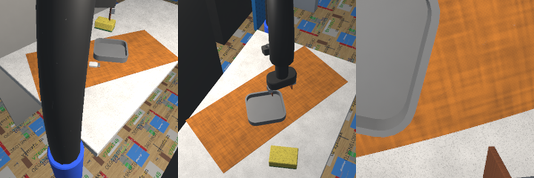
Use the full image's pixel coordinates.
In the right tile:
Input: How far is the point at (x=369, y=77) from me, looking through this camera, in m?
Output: ~0.242 metres.
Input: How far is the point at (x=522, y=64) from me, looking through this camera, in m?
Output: ~0.266 metres.
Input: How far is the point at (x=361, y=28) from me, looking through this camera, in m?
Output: ~0.227 metres.
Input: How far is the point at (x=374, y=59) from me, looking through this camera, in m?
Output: ~0.237 metres.
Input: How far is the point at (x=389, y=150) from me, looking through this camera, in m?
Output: ~0.275 metres.
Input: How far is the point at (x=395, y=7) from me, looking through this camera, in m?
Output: ~0.226 metres.
